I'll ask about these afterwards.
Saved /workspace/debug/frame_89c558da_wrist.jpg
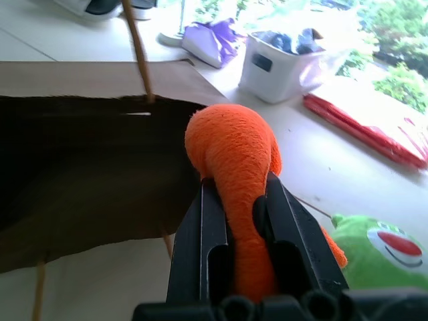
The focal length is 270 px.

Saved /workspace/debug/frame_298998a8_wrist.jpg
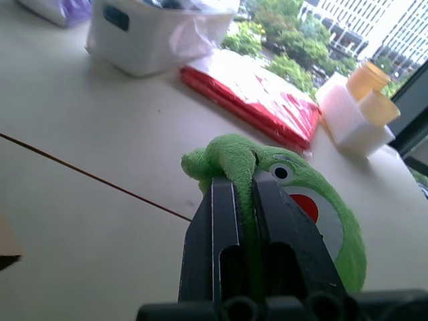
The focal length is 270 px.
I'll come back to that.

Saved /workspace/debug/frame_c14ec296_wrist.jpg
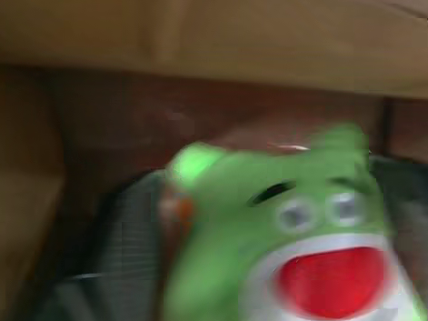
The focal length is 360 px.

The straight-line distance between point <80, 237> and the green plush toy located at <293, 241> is 5.1 cm.
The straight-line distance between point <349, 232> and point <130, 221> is 5.4 cm.
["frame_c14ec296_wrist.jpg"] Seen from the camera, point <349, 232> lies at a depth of 9.0 cm.
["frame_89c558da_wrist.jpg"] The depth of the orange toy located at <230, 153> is 8.0 cm.
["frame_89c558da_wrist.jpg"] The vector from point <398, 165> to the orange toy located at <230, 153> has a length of 43.3 cm.
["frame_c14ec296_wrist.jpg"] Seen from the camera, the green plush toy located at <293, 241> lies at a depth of 9.1 cm.
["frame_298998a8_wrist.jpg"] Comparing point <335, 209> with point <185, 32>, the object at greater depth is point <185, 32>.
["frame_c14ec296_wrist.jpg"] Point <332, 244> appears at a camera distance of 8.8 cm.
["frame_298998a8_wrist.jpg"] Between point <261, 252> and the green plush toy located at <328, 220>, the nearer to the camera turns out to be point <261, 252>.
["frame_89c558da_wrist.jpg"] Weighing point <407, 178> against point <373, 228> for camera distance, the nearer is point <373, 228>.
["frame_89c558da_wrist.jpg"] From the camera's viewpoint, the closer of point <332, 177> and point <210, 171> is point <210, 171>.
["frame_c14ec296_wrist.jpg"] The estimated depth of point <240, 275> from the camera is 9.2 cm.
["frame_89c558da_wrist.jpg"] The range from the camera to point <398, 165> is 40.5 cm.
